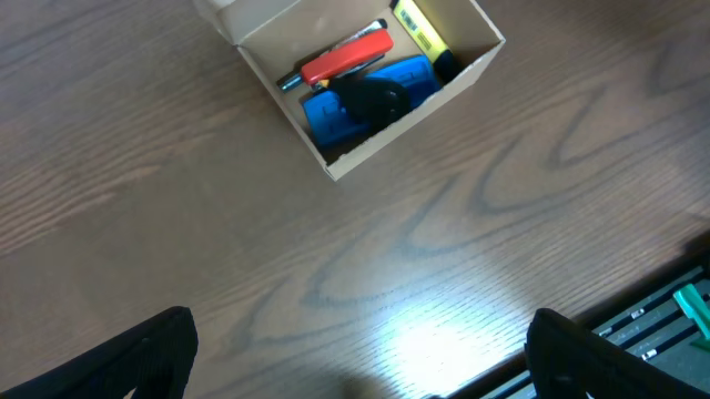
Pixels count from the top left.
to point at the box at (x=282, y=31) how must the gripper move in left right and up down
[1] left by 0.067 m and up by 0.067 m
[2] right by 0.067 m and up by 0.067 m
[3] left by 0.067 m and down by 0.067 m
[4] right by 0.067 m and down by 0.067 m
[1] left by 0.067 m and up by 0.067 m

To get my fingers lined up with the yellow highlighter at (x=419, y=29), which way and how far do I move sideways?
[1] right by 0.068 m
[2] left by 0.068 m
[1] right by 0.068 m

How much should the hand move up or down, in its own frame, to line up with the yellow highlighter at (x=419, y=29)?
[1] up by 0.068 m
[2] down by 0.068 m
[1] up by 0.068 m

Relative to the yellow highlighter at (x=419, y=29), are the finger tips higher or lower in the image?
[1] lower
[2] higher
[1] lower

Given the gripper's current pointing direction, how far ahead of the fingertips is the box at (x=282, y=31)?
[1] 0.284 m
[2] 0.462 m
[1] 0.284 m

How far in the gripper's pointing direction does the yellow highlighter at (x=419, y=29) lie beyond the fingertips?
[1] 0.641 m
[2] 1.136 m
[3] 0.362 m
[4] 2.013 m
[3] 0.362 m

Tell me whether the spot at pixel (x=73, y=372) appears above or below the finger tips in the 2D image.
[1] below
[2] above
[1] below

